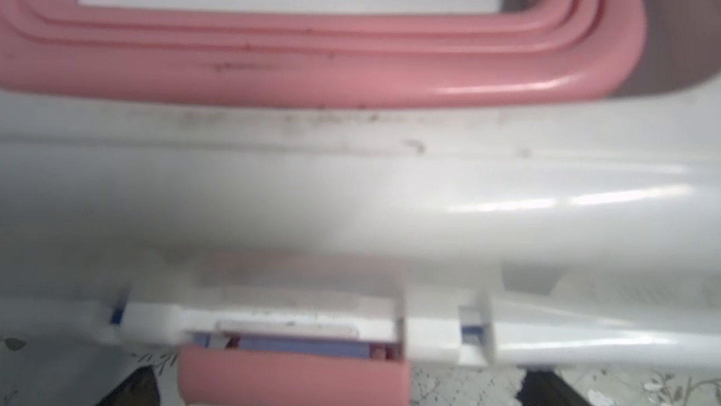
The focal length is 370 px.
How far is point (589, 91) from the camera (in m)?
0.060
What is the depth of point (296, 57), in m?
0.063
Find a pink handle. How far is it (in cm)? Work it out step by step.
Position in the image: (226, 377)
Opposite edges: (177, 375), (409, 391)
Size in the image = sqrt((409 - 177)**2 + (391 - 375)**2) = 233 px
True size ~ 4.9 cm
Depth = focal length * true size / size in the image = 370 * 4.9 / 233 = 7.8 cm
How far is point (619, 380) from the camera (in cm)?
14.6
